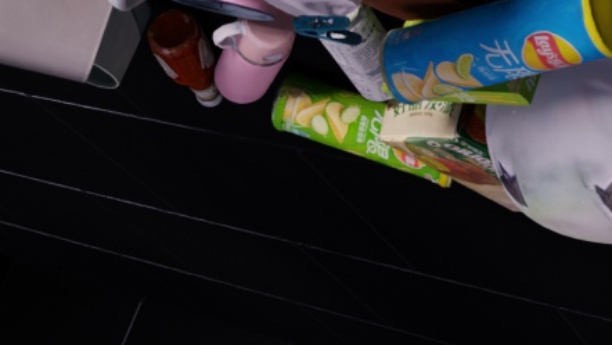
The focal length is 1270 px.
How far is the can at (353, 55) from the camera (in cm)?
125.1
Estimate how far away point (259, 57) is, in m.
1.32
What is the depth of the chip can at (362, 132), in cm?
144.8
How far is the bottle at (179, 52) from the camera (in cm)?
148.9
